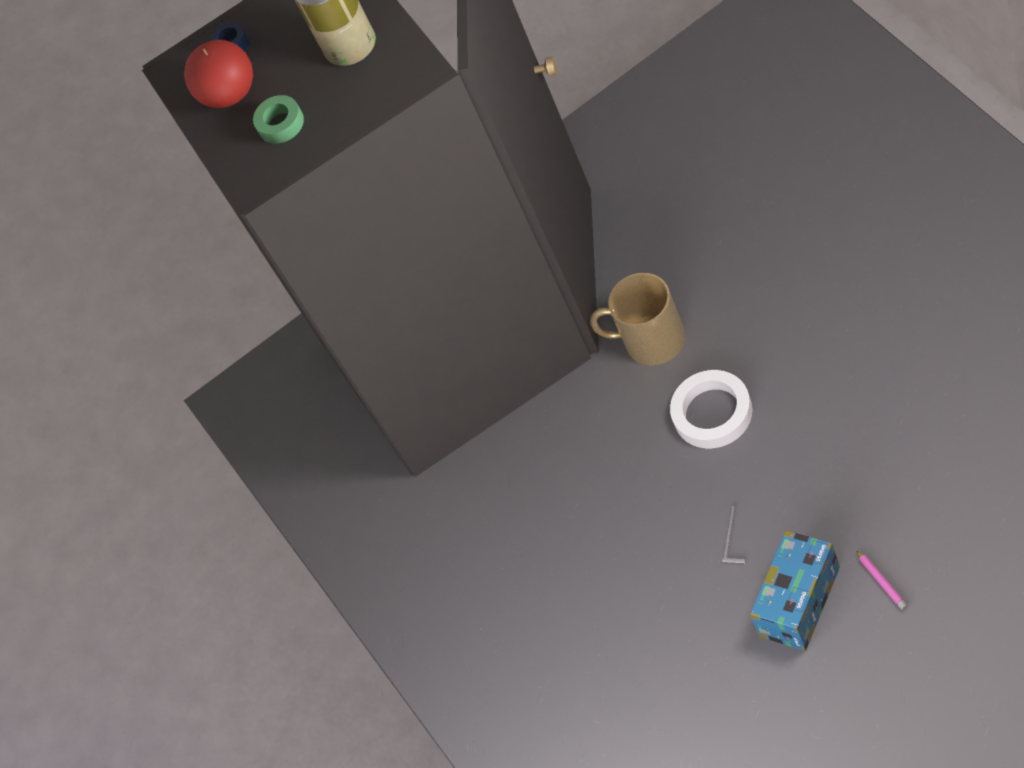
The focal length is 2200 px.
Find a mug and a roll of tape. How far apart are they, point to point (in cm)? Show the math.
Mug: at (643, 319), depth ≈ 312.9 cm
Roll of tape: at (722, 431), depth ≈ 297.9 cm
Gap in the image plane ≈ 18.4 cm
Depth gap = 312.9 - 297.9 = 15.0 cm
Total distance = sqrt(gap in the image plane^2 + depth gap^2) = sqrt(18.4^2 + 15.0^2) = 23.7 cm
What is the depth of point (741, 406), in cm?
299.0
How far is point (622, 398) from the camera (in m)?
3.08
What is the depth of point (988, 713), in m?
2.70
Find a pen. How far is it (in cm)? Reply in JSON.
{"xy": [882, 581], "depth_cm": 282.0}
